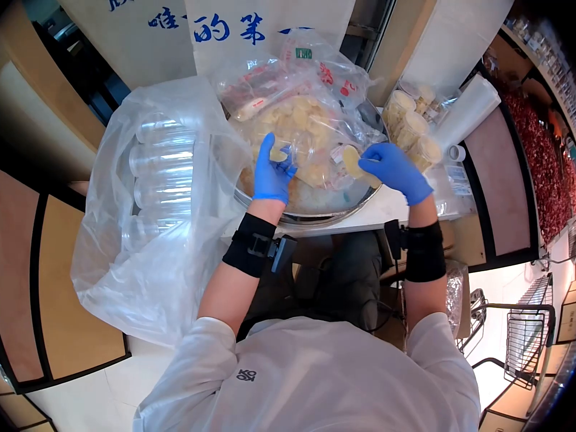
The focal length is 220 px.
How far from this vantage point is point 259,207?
374 mm

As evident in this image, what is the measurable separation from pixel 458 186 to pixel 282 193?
60.9 centimetres

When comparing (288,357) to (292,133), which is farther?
(292,133)

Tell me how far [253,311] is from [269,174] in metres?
0.359

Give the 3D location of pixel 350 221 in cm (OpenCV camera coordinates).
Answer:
(14.9, 1.4, 51.7)

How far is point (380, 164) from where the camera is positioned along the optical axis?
366 mm

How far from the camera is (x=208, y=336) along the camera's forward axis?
27.9 centimetres

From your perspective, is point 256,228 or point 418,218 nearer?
point 418,218

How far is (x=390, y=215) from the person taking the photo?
52.7cm

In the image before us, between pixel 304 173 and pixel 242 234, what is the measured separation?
238 millimetres

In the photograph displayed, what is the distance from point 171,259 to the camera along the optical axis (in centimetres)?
30.6

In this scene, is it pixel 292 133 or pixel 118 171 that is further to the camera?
pixel 292 133

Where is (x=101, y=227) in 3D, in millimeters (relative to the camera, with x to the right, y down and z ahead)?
(-388, 24, 341)

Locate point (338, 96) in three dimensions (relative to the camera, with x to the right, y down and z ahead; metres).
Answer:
(0.165, -0.373, 0.608)

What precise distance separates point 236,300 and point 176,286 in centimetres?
10.1

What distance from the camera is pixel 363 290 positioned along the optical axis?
53.1 cm

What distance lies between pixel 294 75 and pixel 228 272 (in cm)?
51.3

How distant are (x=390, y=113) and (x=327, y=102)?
7.37 inches

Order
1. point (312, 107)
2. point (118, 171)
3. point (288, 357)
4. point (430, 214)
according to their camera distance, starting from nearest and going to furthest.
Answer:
point (288, 357), point (430, 214), point (118, 171), point (312, 107)

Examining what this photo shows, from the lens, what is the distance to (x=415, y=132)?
1.464ft

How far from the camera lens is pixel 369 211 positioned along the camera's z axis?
0.528m

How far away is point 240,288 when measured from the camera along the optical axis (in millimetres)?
351

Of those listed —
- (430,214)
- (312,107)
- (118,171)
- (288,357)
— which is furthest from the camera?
(312,107)
